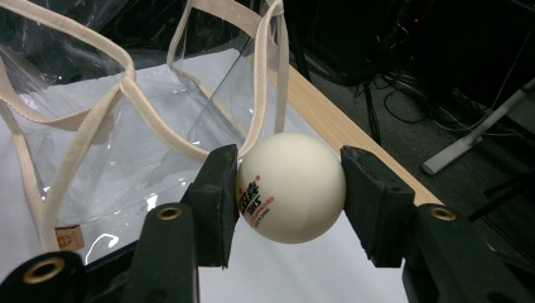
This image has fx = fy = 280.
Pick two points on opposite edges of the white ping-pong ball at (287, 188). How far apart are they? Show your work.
Real size ≈ 3.4 cm
Edge pixels: (236, 188), (345, 188)
Size in the image = 345 - 236 = 109 px
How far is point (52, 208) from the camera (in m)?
0.204
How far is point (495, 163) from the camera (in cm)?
139.3
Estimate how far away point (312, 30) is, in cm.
160.8
